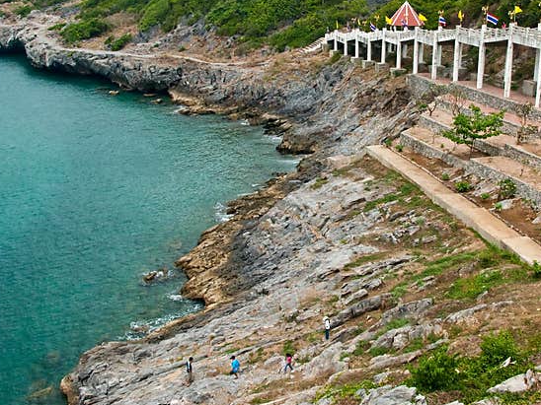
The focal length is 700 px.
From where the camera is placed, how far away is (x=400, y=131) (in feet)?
160

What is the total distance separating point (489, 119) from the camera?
3857 centimetres

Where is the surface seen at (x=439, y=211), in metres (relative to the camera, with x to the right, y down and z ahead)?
(8.41, 0.45, 34.53)

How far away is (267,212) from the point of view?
150 feet

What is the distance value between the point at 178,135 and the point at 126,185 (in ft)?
51.3

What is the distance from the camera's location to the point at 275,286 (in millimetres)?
34972

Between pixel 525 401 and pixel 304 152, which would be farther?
pixel 304 152

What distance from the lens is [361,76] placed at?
224 ft

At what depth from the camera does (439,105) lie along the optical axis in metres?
50.2

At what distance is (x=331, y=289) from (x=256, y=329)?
147 inches

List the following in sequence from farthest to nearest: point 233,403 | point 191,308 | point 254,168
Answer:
point 254,168 > point 191,308 > point 233,403

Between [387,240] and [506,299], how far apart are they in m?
10.8

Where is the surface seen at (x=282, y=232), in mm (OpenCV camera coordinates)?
(743, 1727, 41435)

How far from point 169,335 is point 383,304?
11.4m

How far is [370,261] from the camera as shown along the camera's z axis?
1270 inches

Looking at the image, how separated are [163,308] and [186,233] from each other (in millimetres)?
9764

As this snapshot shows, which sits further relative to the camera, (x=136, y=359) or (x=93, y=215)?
(x=93, y=215)

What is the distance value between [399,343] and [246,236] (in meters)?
20.8

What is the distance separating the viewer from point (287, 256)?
1520 inches

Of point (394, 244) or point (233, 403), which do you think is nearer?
point (233, 403)

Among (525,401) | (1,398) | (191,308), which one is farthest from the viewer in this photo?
(191,308)

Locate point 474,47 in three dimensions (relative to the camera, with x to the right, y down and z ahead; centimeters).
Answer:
(1854, -1410, 6249)

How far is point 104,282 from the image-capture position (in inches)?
1597
